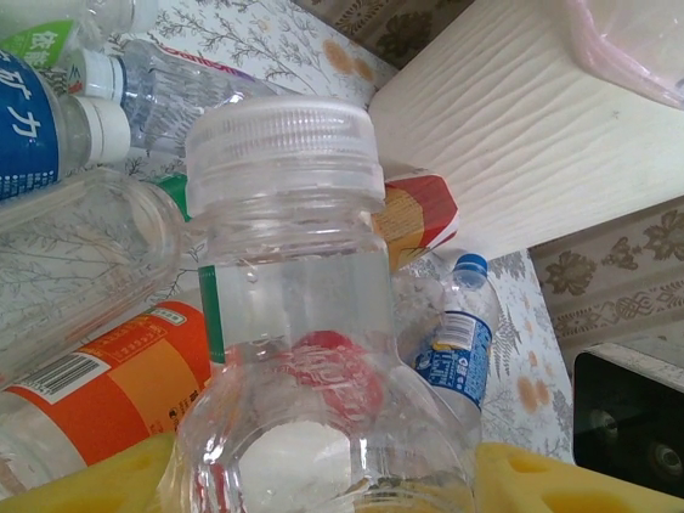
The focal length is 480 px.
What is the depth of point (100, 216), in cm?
24.7
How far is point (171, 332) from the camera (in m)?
0.195
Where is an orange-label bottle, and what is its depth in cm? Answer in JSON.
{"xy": [128, 385], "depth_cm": 17.2}
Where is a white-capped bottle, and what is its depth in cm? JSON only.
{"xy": [163, 88], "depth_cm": 25.2}
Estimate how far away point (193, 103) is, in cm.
26.9
